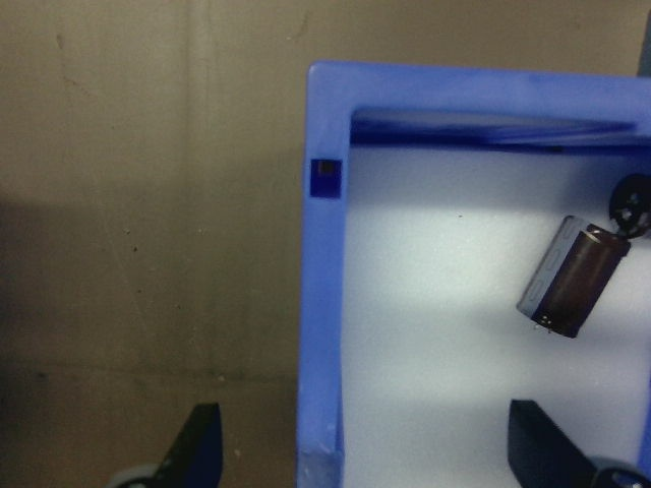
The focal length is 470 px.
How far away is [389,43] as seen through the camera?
0.794 ft

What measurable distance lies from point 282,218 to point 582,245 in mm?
158

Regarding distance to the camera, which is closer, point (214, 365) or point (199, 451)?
point (199, 451)

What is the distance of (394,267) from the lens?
0.869 feet

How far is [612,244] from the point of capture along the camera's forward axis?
0.238 meters

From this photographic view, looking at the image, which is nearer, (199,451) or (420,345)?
(199,451)

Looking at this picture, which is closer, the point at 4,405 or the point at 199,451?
the point at 199,451

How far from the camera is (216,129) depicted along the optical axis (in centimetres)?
25.1

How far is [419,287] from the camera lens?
267mm

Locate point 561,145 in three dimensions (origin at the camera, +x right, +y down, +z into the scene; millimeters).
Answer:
(123, -52, 249)

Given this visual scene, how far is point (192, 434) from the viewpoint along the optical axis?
125 mm

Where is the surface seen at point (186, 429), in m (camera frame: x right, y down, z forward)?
(-0.039, 0.051, 0.128)

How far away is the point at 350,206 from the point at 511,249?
9.3 centimetres

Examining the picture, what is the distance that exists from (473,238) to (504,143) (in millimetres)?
53

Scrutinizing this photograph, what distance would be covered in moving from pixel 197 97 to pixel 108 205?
0.256 ft

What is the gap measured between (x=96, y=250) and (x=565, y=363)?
0.278m

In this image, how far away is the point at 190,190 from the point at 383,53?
0.413ft

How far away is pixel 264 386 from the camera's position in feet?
0.920

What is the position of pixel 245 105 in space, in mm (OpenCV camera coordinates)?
(-44, -73, 248)

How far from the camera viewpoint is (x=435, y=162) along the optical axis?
0.253 m

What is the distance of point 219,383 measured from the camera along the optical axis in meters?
0.280
